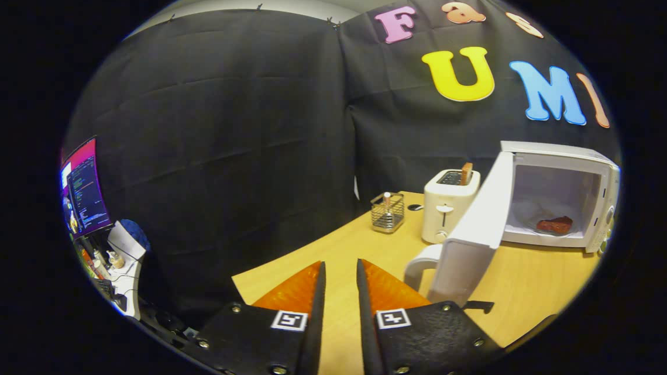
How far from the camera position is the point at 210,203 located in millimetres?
608

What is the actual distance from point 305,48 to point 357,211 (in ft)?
3.415

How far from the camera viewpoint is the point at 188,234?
0.561m

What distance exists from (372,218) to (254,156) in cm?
50.5

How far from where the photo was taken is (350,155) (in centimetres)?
94.6

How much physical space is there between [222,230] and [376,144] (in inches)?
32.40

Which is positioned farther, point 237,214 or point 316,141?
point 316,141

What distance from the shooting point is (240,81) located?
1.916 ft

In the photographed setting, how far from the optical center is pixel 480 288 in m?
0.218

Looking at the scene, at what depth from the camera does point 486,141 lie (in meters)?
0.546

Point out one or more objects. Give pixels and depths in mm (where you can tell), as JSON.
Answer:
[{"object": "wooden table", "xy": [535, 285]}, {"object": "wire basket", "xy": [387, 213]}, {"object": "curved handle", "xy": [416, 264]}, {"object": "white toaster", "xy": [447, 209], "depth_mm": 340}, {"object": "white microwave", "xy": [602, 165]}, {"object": "lit monitor", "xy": [84, 188]}]

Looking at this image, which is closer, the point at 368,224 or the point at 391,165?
the point at 368,224

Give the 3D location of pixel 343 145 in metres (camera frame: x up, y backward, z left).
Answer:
(0.231, -0.908, -0.049)

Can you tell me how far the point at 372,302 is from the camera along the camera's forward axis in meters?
0.082

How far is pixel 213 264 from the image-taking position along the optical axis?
0.623 metres

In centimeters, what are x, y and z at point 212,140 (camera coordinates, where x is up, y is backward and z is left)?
(19.7, -58.1, 44.7)

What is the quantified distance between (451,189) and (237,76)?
850 millimetres

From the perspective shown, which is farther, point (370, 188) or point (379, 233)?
point (370, 188)
